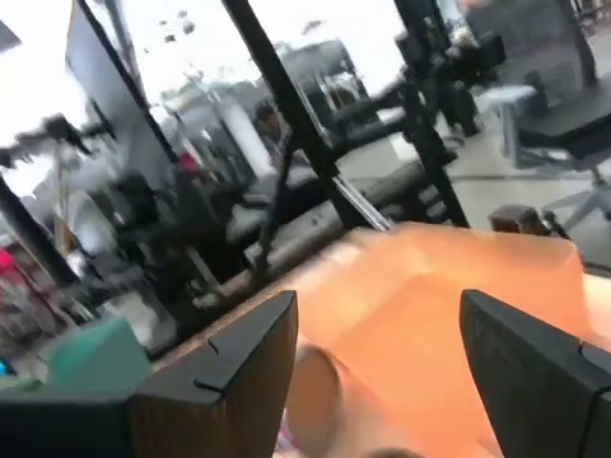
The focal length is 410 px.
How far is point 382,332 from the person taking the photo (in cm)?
43.7

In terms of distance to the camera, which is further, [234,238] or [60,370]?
[234,238]

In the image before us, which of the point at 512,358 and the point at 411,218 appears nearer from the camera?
the point at 512,358

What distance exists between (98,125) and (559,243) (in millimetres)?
1237

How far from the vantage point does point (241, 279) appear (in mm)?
847

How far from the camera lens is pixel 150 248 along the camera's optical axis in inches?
27.75

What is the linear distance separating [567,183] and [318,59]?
2.475 meters

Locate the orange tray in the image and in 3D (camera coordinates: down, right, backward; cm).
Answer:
(423, 325), at (9.8, 12.0, -40.8)

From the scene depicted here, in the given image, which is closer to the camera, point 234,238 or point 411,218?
point 411,218

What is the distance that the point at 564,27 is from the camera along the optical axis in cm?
166.9

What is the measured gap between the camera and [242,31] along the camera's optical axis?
2.462 feet

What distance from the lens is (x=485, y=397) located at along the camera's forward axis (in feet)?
0.288

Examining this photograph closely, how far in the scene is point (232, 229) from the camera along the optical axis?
3.840 ft

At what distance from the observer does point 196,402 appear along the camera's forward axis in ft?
0.176

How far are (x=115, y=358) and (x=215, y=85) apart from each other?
391.2cm

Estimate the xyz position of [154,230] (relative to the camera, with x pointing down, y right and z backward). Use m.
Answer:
(0.003, -0.241, -0.690)

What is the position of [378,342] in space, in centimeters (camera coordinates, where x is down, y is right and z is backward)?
(11.9, 7.7, -42.5)

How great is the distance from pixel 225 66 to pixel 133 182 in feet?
12.242
